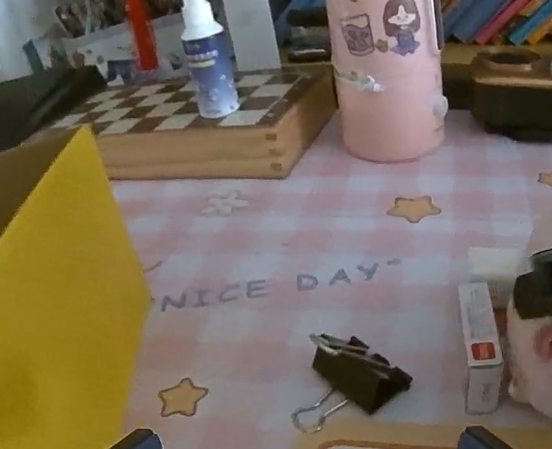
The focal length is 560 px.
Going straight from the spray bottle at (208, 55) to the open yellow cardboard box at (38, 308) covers 27.4 cm.
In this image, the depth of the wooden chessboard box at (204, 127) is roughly 44.2 cm.
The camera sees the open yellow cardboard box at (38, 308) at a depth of 20.3 cm.
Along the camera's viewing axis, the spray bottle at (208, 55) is 42.1 cm out.
